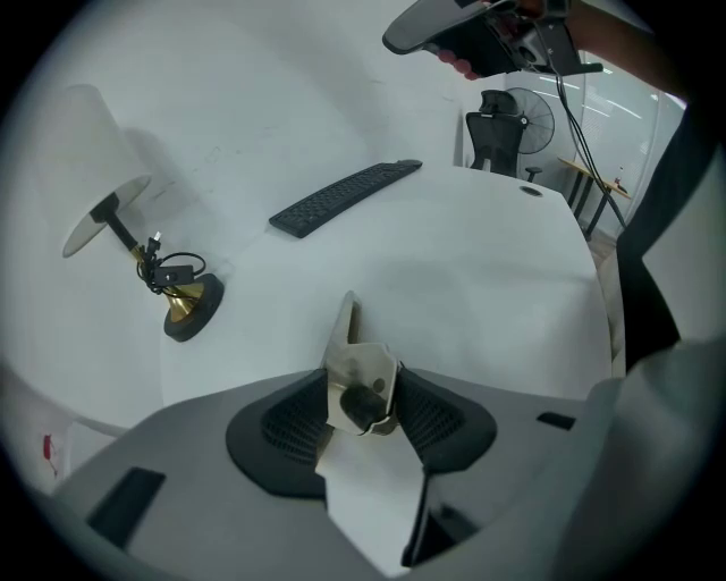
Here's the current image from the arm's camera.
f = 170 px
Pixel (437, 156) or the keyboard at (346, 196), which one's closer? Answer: The nearer one is the keyboard at (346, 196).
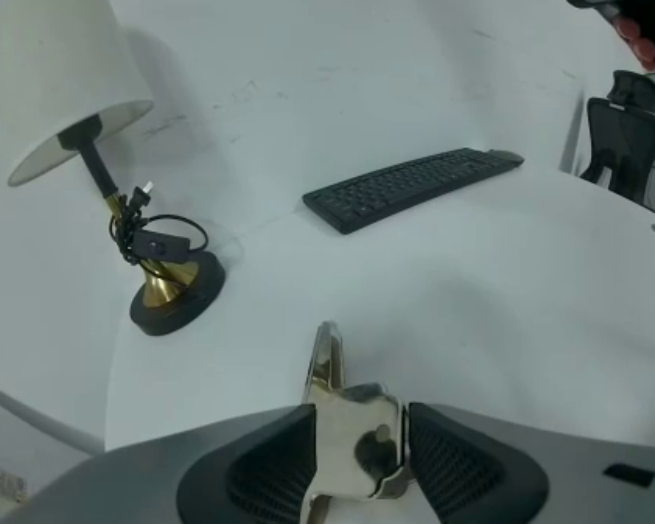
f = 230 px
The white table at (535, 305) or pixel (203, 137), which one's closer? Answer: The nearer one is the white table at (535, 305).
